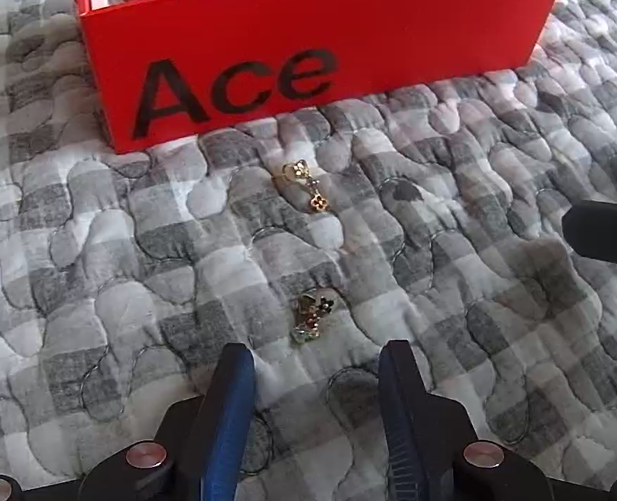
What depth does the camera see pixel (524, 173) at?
6.8 inches
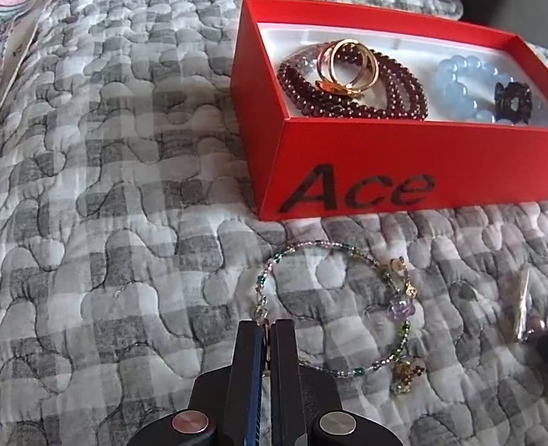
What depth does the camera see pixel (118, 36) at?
10.0 inches
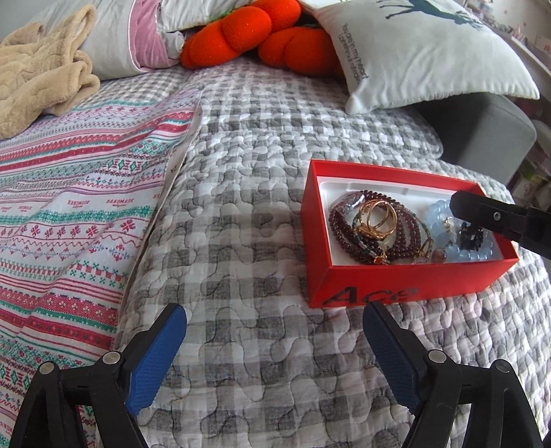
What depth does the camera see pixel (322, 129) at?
14.1 inches
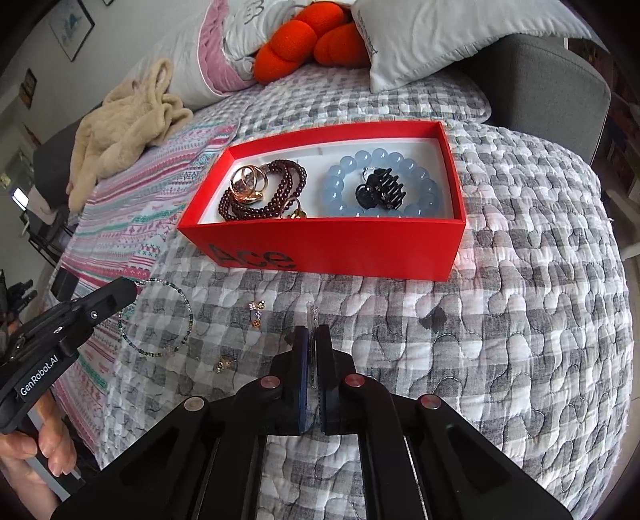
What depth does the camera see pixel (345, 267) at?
6.1 inches
